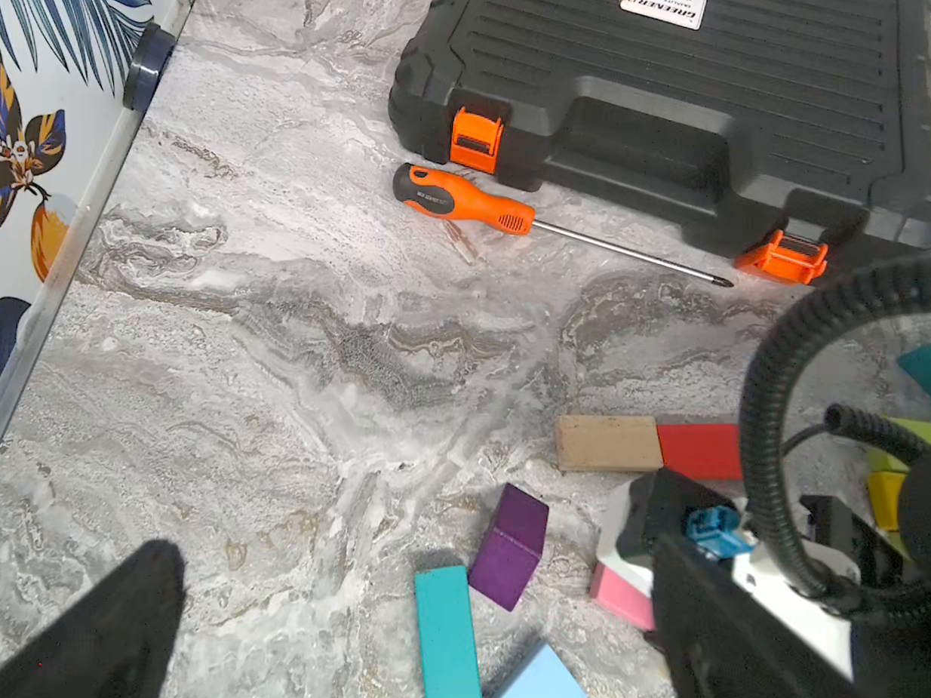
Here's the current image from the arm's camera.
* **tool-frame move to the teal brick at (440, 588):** Right: 1 cm, down: 18 cm, forward: 12 cm.
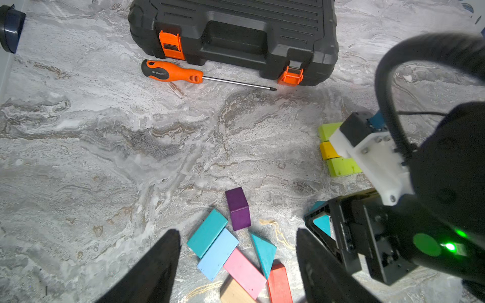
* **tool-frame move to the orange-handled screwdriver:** Left: 14 cm, up: 6 cm, forward: 27 cm.
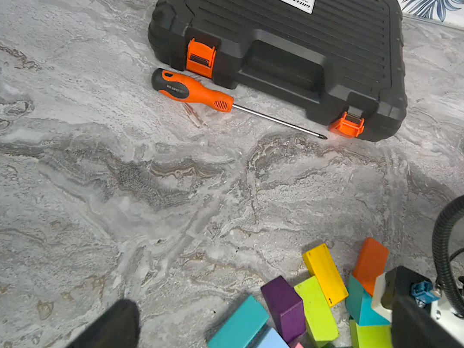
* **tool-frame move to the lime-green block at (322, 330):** Right: 6 cm, down: 21 cm, forward: 13 cm.
